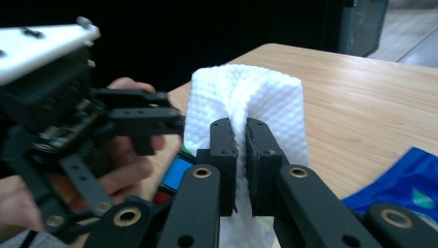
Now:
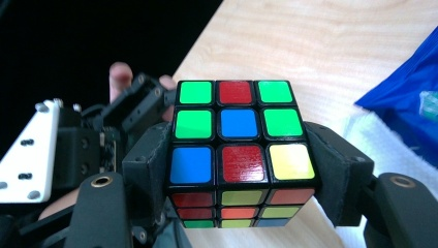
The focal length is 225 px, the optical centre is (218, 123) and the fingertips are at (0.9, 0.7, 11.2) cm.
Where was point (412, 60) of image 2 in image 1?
[376, 185]
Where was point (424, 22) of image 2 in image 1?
[372, 161]
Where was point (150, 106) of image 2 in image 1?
[158, 117]
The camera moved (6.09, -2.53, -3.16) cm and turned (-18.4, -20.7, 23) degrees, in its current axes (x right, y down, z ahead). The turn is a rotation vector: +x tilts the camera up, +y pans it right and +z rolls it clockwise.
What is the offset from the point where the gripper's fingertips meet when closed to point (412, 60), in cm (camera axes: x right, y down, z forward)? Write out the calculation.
Same point in image 1: (376, 185)
Lens distortion: small
Corrected for the turn = (376, 185) rotated by (18.4, 20.7, -23) degrees = (553, 4)
Parallax in x = 553 - 412 = 141 px
Pixels from centre = 553 - 218 = 335 px
Depth = (focal length · move right - pixels from centre · move ahead) / parallax = (225 · 6.09 - 335 · (-3.16)) / 141 = (1370.25 - (-1058.6)) / 141 = 2428.85 / 141 = 17.2 cm
Right of the camera ≈ 15.0 cm
Down from the camera ≈ -4.9 cm
From the fingertips = (right, down, depth) - fingertips = (15.0, -4.9, 17.2) - (0.9, 0.7, 11.2) = (14.1, -5.6, 6.0) cm
Would closing now pinch that exact spot? no
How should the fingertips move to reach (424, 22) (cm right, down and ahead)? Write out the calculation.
Same point in image 1: (372, 161)
Lens distortion: small
Corrected for the turn = (372, 161) rotated by (18.4, 20.7, -23) degrees = (541, -30)
Parallax in x = 541 - 424 = 117 px
Pixels from centre = 541 - 218 = 323 px
Depth = (focal length · move right - pixels from centre · move ahead) / parallax = (225 · 6.09 - 323 · (-3.16)) / 117 = (1370.25 - (-1020.68)) / 117 = 2390.93 / 117 = 20.4 cm
Right of the camera ≈ 18.8 cm
Down from the camera ≈ -9.3 cm
From the fingertips = (right, down, depth) - fingertips = (18.8, -9.3, 20.4) - (0.9, 0.7, 11.2) = (17.9, -10.0, 9.2) cm
Would closing now pinch that exact spot? no
